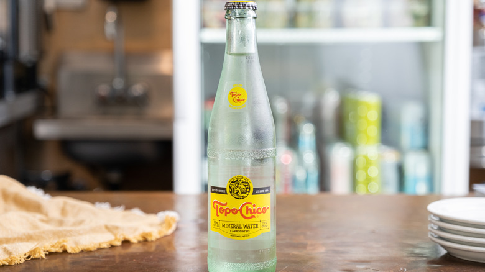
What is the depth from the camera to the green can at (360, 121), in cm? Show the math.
Opposite edges: (362, 90), (362, 144)
Actual span across the line of sight ≈ 14.3 cm
Span in the image = 144 - 90 = 54 px
Focal length ≈ 1030 px
Distance = focal length * actual span / span in the image = 1030 * 14.3 / 54 = 272.8 cm
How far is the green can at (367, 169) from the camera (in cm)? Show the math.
Opposite edges: (366, 145), (367, 193)
Actual span across the line of sight ≈ 13.0 cm
Span in the image = sqrt((367 - 366)^2 + (193 - 145)^2) = 48 px
Distance = focal length * actual span / span in the image = 1030 * 13.0 / 48 = 279.0 cm
